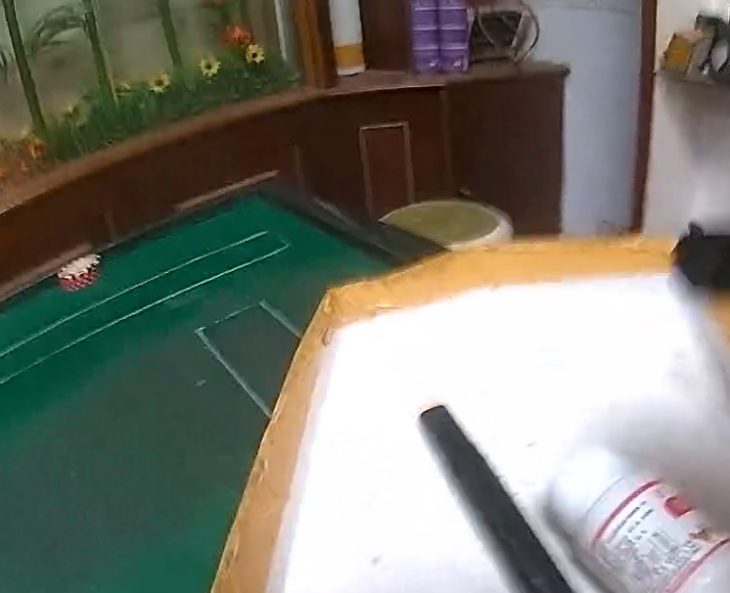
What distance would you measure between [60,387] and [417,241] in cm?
26.5

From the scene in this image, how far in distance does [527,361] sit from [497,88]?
4.104 feet

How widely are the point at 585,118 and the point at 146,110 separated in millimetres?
1053

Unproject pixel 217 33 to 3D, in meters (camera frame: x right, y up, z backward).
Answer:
(-0.332, 0.600, -1.234)

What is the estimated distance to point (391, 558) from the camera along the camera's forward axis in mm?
177

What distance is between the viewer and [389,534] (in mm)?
185

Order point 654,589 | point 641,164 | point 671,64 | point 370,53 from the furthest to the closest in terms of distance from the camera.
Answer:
point 370,53 → point 641,164 → point 671,64 → point 654,589

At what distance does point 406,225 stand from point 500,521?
103.6 centimetres

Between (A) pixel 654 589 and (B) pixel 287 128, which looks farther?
(B) pixel 287 128

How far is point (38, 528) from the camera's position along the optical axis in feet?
0.792

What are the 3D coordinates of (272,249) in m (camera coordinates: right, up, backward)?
(-0.072, 0.039, -0.469)

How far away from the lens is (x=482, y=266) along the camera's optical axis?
0.273 metres

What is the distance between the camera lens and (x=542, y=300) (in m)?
0.266

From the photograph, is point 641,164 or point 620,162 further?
point 620,162

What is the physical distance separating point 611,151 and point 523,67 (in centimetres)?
30.7

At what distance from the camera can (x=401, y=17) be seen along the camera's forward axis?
1358 millimetres

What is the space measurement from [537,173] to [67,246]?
1.145 metres

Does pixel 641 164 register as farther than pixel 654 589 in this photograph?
Yes

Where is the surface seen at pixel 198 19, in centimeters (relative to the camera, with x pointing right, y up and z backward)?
(-37.2, 63.1, -120.5)

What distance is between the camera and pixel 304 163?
136.0 cm

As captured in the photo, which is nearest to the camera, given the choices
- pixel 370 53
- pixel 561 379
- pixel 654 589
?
pixel 654 589

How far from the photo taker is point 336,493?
0.203 metres

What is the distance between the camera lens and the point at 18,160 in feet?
3.467
